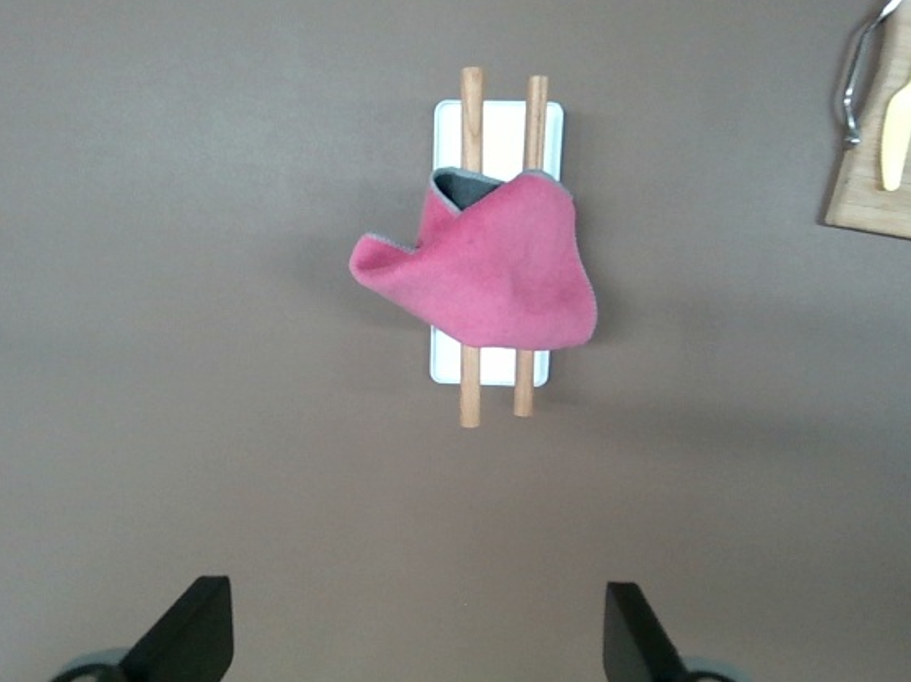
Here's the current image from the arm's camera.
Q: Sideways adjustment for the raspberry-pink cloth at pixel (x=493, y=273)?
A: 0.032 meters right
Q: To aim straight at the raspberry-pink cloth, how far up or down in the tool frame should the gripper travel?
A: 0.108 meters up
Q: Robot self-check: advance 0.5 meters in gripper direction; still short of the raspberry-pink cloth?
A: Nope
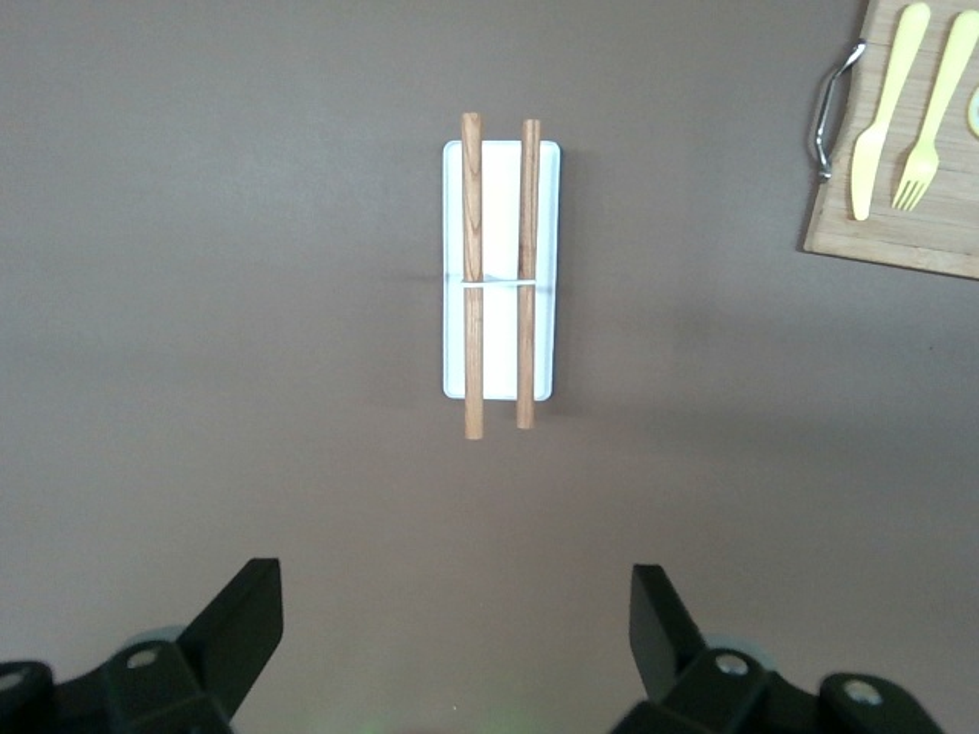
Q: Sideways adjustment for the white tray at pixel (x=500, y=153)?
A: 0.016 meters right
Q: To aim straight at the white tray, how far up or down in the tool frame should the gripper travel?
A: 0.226 meters up
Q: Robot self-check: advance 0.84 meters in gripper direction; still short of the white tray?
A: Nope
